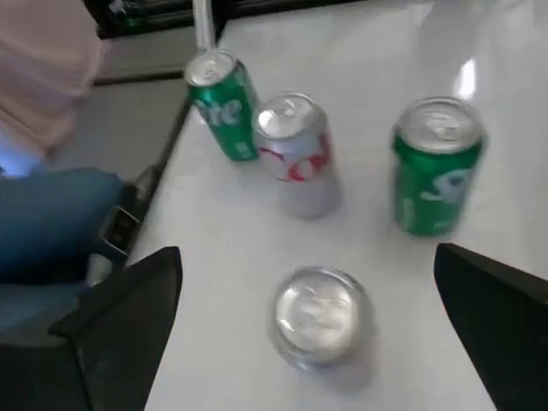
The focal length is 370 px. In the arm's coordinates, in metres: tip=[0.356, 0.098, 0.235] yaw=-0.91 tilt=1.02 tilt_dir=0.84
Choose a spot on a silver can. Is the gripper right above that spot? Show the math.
Silver can: at (319, 314)
Going straight down, the gripper lands at: (371, 395)
Error right in the image ≈ -0.016 m
Error up in the image ≈ 0.023 m
Image right, in the arm's axes = (cos(yaw), sin(yaw)) = (cos(-0.91), sin(-0.91)) = (0.614, -0.790)
Image up, in the arm's axes = (-sin(yaw), cos(yaw)) = (0.790, 0.614)
Move = error right × image right + error up × image up = -0.016 × (0.614, -0.790) + 0.023 × (0.790, 0.614) = (0.008, 0.027) m
Goal = tip + move = (0.356, 0.098) + (0.008, 0.027) = (0.364, 0.125) m
Distance to move = √(0.008² + 0.027²) = 0.028 m
Lined up (within 0.02 m)? 0.028 ≥ 0.02, so no
